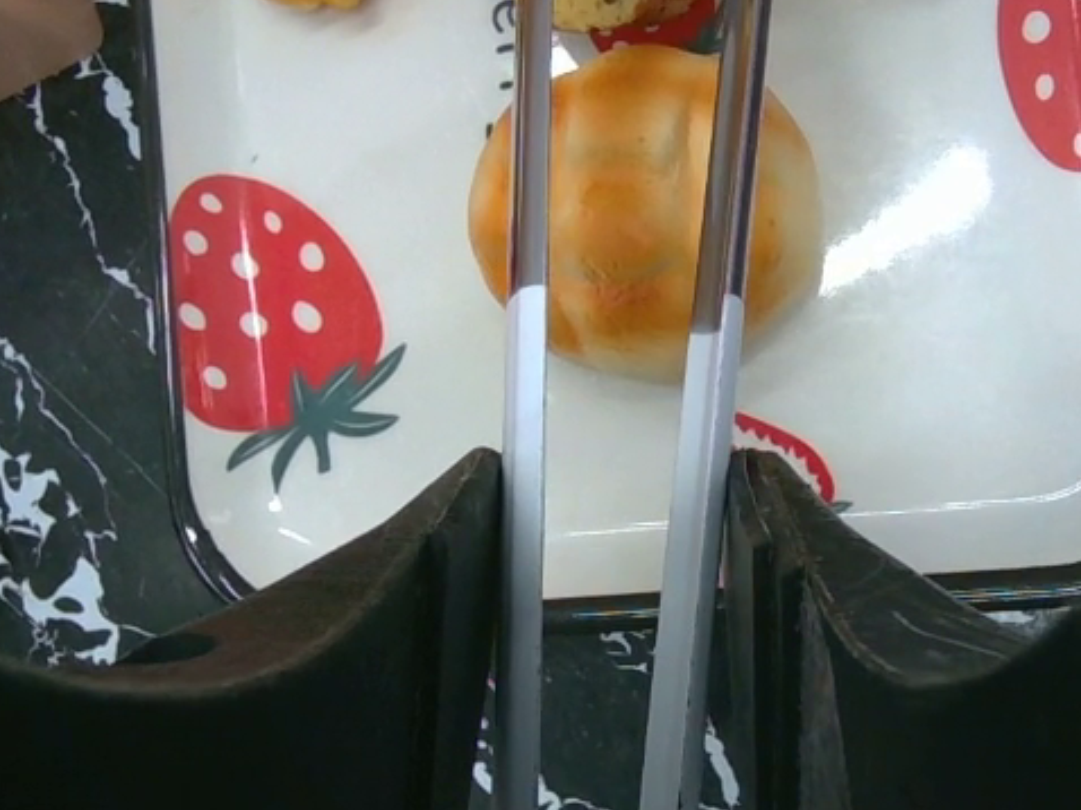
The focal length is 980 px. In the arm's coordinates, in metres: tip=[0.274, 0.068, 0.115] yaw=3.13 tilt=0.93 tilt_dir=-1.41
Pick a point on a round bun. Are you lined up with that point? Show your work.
Round bun: at (632, 105)
Spot straight below the gripper: (722, 438)
Gap right in the picture ≈ -0.011 m
Gap up in the picture ≈ 0.073 m
Picture right, in the arm's axes = (cos(yaw), sin(yaw)) = (cos(3.13), sin(3.13)) = (-1.000, 0.012)
Picture up, in the arm's axes = (-sin(yaw), cos(yaw)) = (-0.012, -1.000)
Move = gap right · picture right + gap up · picture up = -0.011 · (-1.000, 0.012) + 0.073 · (-0.012, -1.000) = (0.010, -0.073) m
New position = tip + move = (0.274, 0.068) + (0.010, -0.073) = (0.284, -0.005) m
Length of the move = √(0.010² + (-0.073)²) = 0.074 m
Lined up (within 0.02 m)? 0.074 ≥ 0.02, so no
